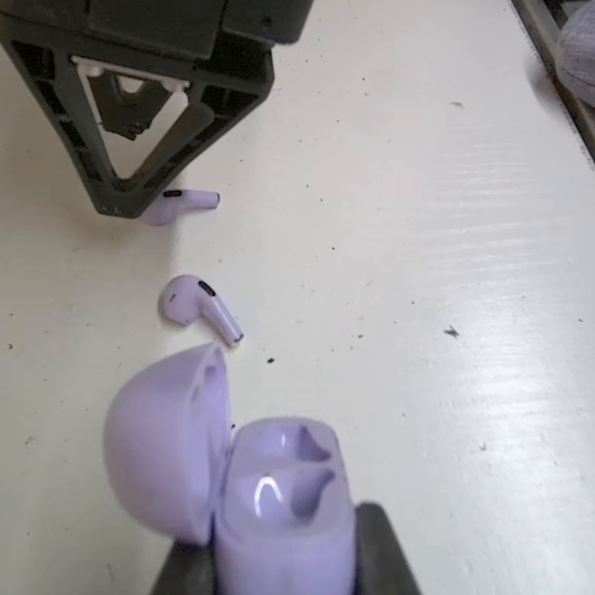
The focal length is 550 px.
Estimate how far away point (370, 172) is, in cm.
24.4
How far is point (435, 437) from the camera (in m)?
0.175
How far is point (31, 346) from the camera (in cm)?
20.1
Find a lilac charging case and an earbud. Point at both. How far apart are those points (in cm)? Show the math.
Lilac charging case: pixel (252, 495), depth ≈ 8.0 cm
Earbud: pixel (192, 302), depth ≈ 19.9 cm
Difference across the image ≈ 3.1 cm
Depth difference = 19.9 − 8.0 = 11.9 cm
Total distance = √(difference across the image² + depth difference²) = √(3.1² + 11.9²) = 12.3 cm
